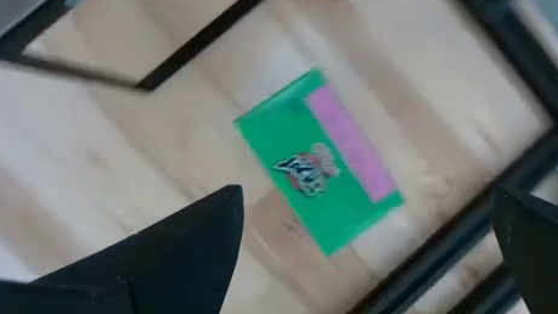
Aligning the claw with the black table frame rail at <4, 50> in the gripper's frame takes 12.3cm left and 3.7cm up.
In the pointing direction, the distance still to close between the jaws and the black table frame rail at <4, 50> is 3.9cm.
